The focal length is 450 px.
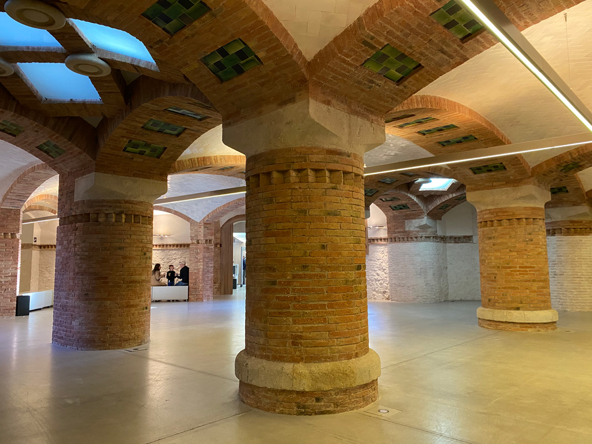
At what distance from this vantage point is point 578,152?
360 inches

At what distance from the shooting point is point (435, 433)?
3857 millimetres

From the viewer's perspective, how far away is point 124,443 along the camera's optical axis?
12.2 feet

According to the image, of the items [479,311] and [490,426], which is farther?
[479,311]

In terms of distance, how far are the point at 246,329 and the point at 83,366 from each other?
3169 mm

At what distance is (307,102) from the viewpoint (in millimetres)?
4707

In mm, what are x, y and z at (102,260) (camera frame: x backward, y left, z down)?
(-8031, 3492, 692)

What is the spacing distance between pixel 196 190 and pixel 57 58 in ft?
33.9

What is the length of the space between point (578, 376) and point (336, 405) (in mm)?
3484

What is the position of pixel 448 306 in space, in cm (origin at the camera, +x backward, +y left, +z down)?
(-1539, -526, 290)

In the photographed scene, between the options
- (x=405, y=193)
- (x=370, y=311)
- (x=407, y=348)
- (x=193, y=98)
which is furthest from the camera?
(x=405, y=193)

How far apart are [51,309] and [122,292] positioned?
1000cm

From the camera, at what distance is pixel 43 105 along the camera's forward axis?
287 inches

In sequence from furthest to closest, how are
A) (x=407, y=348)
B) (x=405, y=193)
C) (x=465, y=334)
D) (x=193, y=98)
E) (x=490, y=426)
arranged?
1. (x=405, y=193)
2. (x=465, y=334)
3. (x=407, y=348)
4. (x=193, y=98)
5. (x=490, y=426)

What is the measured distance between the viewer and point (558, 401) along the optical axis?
15.5 feet

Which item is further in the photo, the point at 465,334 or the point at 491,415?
the point at 465,334

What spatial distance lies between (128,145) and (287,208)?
14.6ft

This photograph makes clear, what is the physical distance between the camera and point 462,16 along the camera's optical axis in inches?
164

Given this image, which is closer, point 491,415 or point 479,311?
point 491,415

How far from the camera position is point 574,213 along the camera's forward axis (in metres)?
13.8

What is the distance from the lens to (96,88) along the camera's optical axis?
22.2 feet

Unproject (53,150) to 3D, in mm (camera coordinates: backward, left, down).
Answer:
(-8461, 4601, -1365)

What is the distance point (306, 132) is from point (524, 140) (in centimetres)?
612
